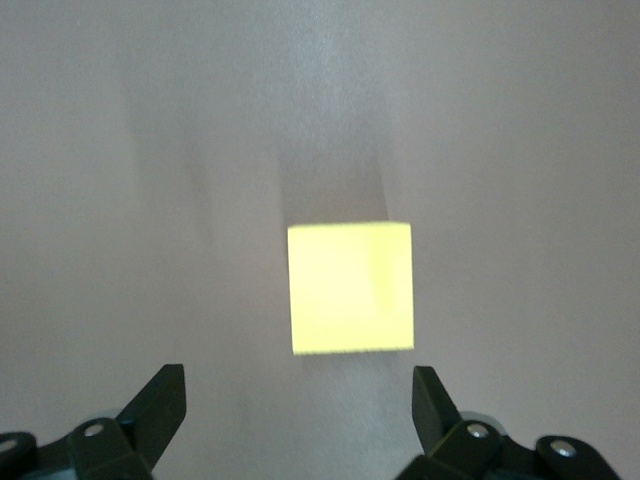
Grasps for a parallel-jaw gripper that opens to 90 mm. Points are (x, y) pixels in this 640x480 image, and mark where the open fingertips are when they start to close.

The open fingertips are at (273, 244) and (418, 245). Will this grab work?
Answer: Yes

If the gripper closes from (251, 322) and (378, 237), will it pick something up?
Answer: No

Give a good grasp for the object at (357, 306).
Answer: [[274, 283], [419, 274]]

